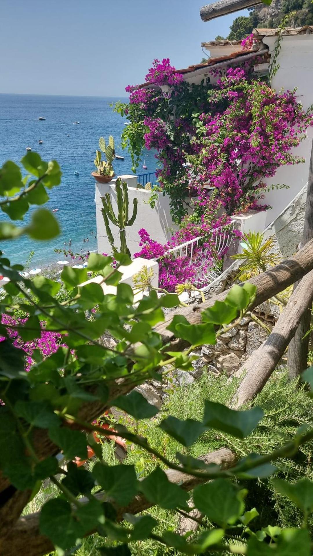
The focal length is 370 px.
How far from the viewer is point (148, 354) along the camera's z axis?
25 centimetres

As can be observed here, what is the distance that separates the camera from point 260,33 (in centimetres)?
413

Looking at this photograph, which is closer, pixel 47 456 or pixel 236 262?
pixel 47 456

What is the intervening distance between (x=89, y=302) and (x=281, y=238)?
2915 mm

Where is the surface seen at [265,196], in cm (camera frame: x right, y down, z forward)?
(138, -103, 468)

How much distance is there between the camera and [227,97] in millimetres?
4625

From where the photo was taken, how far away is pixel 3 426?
26cm

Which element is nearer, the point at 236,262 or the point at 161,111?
the point at 236,262

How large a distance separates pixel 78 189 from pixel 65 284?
2546cm

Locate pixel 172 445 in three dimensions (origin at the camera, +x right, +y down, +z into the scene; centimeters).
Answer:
(5, 57, 126)

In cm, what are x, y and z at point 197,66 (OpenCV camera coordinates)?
(51, -262, 459)

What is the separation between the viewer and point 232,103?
458 centimetres

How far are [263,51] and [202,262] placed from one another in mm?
2581

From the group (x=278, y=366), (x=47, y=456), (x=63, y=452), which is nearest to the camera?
(x=63, y=452)

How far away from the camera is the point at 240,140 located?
4.47 m

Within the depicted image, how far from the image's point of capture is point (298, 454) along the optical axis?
1.09 meters

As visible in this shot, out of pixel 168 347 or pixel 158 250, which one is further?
pixel 158 250

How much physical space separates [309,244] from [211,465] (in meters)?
1.12

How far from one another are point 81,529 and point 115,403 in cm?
8

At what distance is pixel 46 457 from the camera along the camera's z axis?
31 cm

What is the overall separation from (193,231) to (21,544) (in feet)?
14.0

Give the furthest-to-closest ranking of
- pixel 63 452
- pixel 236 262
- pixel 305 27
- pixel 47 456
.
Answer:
pixel 305 27 > pixel 236 262 > pixel 47 456 > pixel 63 452

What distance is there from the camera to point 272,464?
38.5 inches
